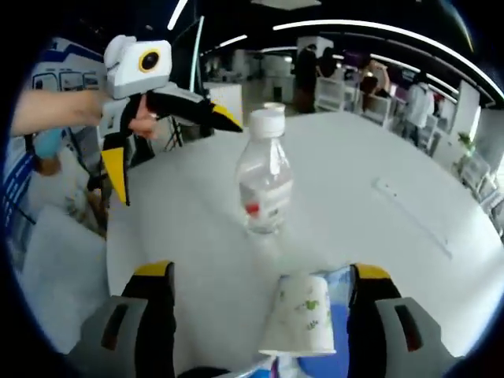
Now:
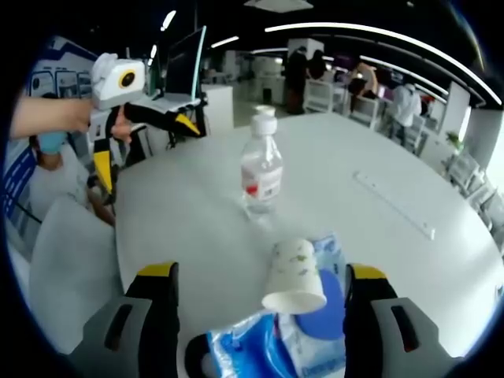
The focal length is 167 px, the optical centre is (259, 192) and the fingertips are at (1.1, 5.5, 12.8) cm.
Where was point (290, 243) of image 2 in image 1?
[299, 282]
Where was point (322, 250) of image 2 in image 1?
[337, 281]
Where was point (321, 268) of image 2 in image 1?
[334, 302]
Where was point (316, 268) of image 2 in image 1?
[328, 313]
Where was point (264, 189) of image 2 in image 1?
[268, 209]
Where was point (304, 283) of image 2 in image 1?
[312, 340]
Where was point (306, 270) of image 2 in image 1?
[316, 322]
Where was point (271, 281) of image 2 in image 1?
[271, 329]
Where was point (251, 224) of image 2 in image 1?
[254, 245]
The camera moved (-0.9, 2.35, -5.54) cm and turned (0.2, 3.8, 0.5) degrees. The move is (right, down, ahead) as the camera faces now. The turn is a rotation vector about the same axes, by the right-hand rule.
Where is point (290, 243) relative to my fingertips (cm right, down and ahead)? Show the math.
In image 1: (299, 282)
Lens distortion: too large to triangulate
Estimated depth ≈ 20.0 cm
Right of the camera ≈ 4.0 cm
Down from the camera ≈ 6.5 cm
Offset = (right, down, depth) − fingertips = (4.0, 6.5, 20.0) − (1.1, 5.5, 12.8) = (2.9, 1.0, 7.2) cm
Would closing now pinch that exact spot? no
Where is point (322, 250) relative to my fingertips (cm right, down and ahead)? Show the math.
In image 1: (337, 281)
Lens distortion: too large to triangulate
Estimated depth ≈ 23.2 cm
Right of the camera ≈ 9.6 cm
Down from the camera ≈ 8.9 cm
Offset = (right, down, depth) − fingertips = (9.6, 8.9, 23.2) − (1.1, 5.5, 12.8) = (8.5, 3.4, 10.4) cm
Would closing now pinch that exact spot? no
